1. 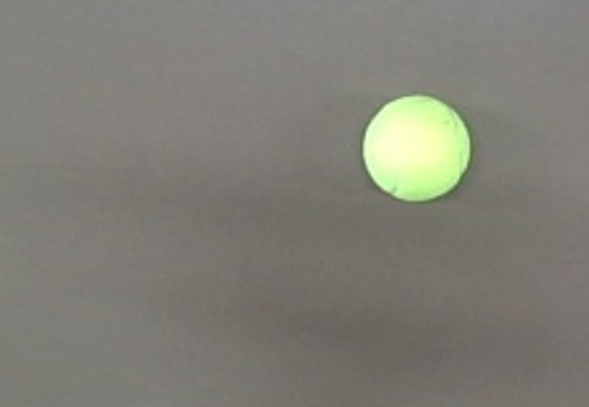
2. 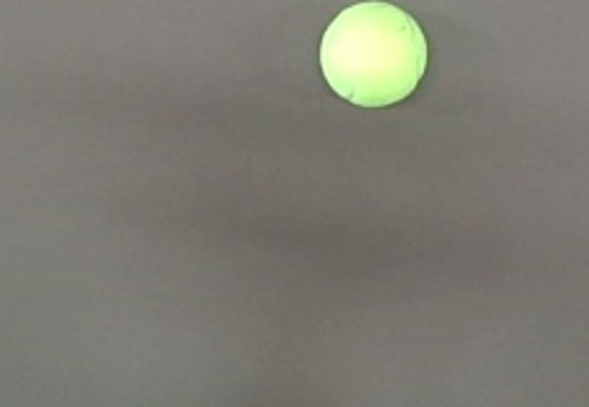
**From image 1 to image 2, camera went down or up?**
Down.

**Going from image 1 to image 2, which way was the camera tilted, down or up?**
Down.

